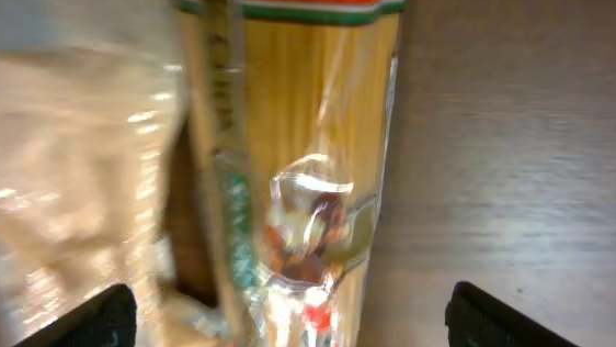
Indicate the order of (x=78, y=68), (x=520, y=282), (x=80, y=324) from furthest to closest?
(x=520, y=282)
(x=78, y=68)
(x=80, y=324)

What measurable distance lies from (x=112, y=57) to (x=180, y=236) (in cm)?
9.5

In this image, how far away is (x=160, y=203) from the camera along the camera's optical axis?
18.1 cm

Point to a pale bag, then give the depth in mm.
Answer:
(52, 177), 173 mm

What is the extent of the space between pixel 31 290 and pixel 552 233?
0.953ft

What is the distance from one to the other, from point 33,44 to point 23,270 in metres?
0.132

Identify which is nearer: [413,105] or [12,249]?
[413,105]

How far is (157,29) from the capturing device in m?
0.139

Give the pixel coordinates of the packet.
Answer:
(294, 144)

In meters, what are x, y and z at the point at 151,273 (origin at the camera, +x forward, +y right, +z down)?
(0.195, -0.087, 0.056)

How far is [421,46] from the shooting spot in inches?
5.49

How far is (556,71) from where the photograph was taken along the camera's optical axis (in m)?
0.142

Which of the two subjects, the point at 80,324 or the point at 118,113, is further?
the point at 118,113

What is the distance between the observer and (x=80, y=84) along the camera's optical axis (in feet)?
0.493

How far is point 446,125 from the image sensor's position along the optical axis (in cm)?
15.5

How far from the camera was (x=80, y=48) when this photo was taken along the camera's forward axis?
0.143m

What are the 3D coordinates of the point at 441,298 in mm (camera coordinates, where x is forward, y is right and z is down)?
(209, 79, 73)

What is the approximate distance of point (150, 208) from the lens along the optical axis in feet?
0.582

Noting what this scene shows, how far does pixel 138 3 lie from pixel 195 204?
93 mm
